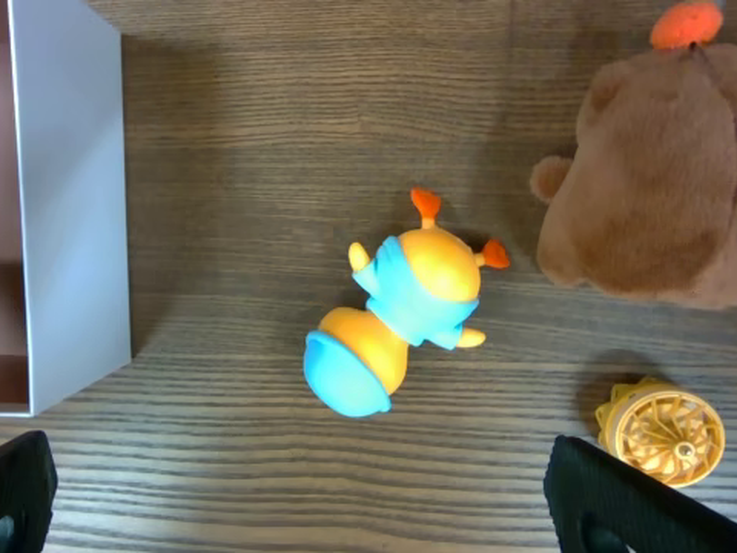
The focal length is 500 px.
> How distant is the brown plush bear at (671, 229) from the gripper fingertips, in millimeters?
171 mm
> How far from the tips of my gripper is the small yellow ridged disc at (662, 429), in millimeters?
232 mm
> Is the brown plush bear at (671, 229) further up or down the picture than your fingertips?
up
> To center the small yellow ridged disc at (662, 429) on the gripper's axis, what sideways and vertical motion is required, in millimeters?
right: 175 mm and down: 98 mm
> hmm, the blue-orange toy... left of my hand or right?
right
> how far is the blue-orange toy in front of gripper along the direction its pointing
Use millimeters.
134 mm
